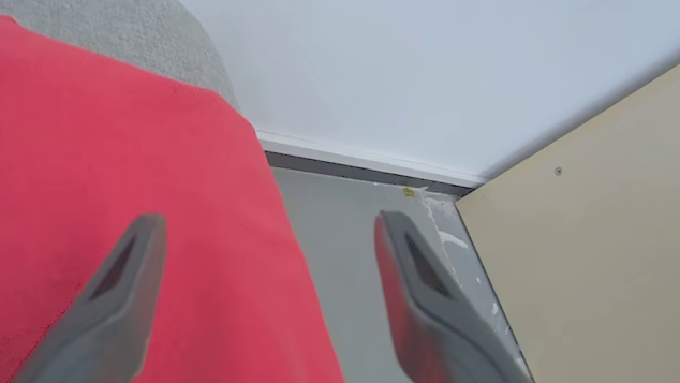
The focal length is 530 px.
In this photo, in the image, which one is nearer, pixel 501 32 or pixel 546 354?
pixel 501 32

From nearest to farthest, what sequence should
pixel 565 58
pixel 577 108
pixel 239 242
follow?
pixel 239 242, pixel 565 58, pixel 577 108

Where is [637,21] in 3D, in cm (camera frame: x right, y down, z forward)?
(39.2, -22.4, 73.4)

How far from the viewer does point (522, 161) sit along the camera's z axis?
0.978 meters

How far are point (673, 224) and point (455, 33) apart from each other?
0.453 metres

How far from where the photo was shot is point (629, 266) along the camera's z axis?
0.851m

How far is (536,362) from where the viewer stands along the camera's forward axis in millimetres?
930

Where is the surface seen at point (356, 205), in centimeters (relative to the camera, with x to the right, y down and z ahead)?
(2.5, 2.3, 87.1)

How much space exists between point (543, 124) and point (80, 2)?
77.5 centimetres

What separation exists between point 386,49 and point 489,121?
0.277 meters

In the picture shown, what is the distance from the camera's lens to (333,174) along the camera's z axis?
0.859 metres

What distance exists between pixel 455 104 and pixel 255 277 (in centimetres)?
62.4

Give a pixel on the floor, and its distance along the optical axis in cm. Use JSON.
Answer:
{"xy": [353, 268], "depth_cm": 79.0}

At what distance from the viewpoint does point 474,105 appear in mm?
788

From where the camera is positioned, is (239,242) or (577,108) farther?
(577,108)

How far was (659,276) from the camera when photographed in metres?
0.822

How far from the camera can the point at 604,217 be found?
88.1cm

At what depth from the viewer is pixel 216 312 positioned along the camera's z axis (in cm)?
17.8
